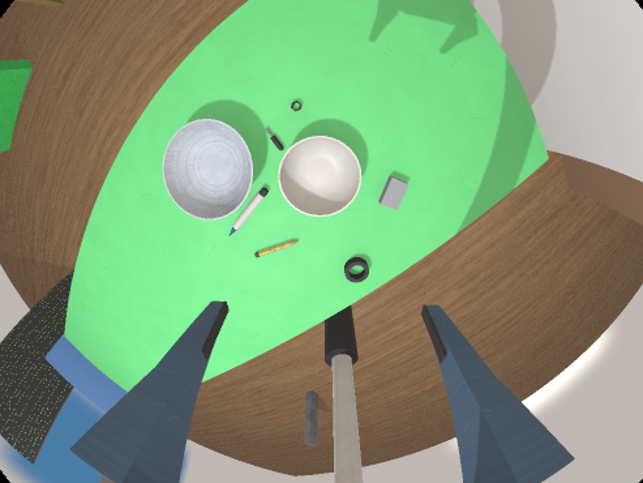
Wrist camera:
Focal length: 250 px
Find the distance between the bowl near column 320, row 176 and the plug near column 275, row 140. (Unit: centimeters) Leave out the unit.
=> 9.8
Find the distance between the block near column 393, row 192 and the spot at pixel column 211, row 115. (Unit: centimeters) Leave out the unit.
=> 34.7
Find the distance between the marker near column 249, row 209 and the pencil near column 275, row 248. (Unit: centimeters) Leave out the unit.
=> 9.1
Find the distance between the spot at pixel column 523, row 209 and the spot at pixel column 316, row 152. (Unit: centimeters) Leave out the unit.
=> 135.2
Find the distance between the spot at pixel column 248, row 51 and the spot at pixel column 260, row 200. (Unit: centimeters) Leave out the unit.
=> 26.9
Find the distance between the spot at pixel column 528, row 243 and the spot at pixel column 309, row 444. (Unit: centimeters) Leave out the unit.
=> 200.3
